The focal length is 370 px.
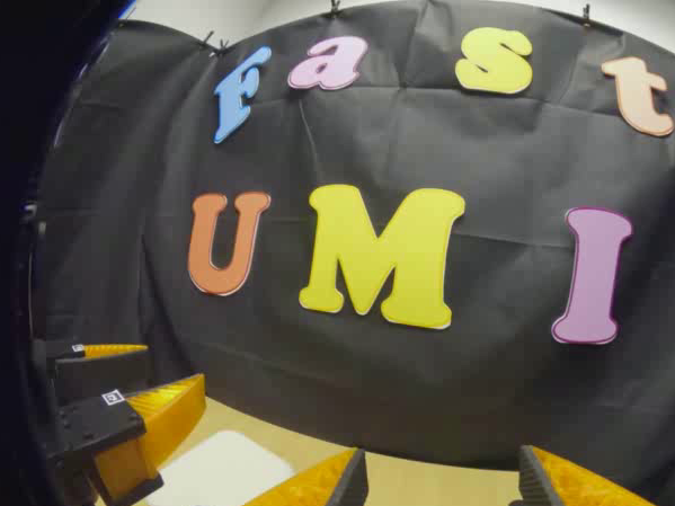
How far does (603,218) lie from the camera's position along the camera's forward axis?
0.609 m

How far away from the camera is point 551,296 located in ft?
2.022

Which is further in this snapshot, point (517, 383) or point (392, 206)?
point (392, 206)

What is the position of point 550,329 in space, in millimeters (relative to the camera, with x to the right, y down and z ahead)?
(409, 156, 614)

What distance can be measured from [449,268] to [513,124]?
404 millimetres

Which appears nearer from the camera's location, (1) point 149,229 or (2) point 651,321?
(2) point 651,321

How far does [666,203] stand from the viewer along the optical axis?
1.927 ft

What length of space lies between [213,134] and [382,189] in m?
0.698

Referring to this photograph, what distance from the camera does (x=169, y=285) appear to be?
110.4cm

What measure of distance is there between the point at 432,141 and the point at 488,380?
0.594 meters

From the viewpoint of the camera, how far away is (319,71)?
3.188 feet

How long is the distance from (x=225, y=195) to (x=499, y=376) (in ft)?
2.928

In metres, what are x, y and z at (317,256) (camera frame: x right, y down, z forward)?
(-0.045, 0.006, 0.838)

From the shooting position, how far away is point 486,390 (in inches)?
25.63

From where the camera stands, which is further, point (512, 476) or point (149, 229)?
point (149, 229)

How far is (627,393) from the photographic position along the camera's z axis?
0.574 meters

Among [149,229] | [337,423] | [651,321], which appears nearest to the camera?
[651,321]

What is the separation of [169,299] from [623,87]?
145.3cm

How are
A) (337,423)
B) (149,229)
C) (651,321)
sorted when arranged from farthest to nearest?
(149,229) > (337,423) > (651,321)

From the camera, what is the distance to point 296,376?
2.785ft

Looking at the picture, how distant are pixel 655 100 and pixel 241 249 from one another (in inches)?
46.49

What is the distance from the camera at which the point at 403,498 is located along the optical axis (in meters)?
0.570

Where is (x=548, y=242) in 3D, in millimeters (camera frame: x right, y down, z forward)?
(400, -39, 636)
